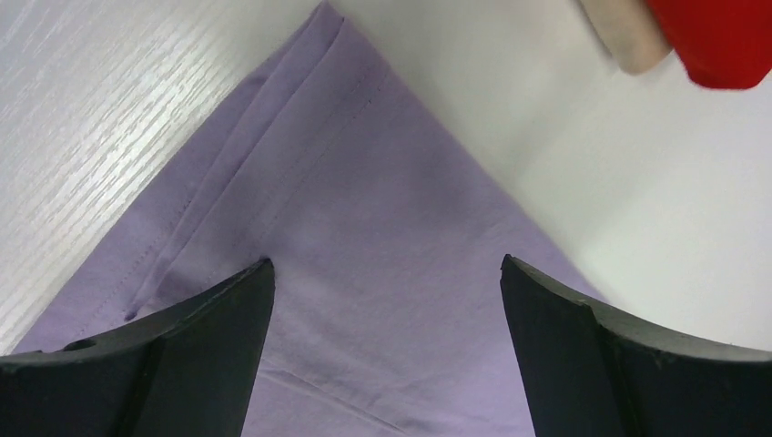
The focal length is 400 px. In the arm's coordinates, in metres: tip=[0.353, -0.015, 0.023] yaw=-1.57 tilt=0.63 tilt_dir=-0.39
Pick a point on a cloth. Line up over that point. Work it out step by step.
Cloth: pixel (322, 179)
Going straight down, the gripper lands at: (378, 255)
Error right in the image ≈ -0.021 m
Error up in the image ≈ 0.033 m
Image right, in the arm's axes = (cos(yaw), sin(yaw)) = (cos(-1.57), sin(-1.57)) = (0.001, -1.000)
Image up, in the arm's axes = (-sin(yaw), cos(yaw)) = (1.000, 0.001)
Move = error right × image right + error up × image up = -0.021 × (0.001, -1.000) + 0.033 × (1.000, 0.001) = (0.033, 0.021) m
New position = tip + move = (0.353, -0.015) + (0.033, 0.021) = (0.386, 0.006) m
Length of the move = √(0.033² + 0.021²) = 0.039 m
Lined up before moving (within 0.02 m)? 0.039 ≥ 0.02, so no
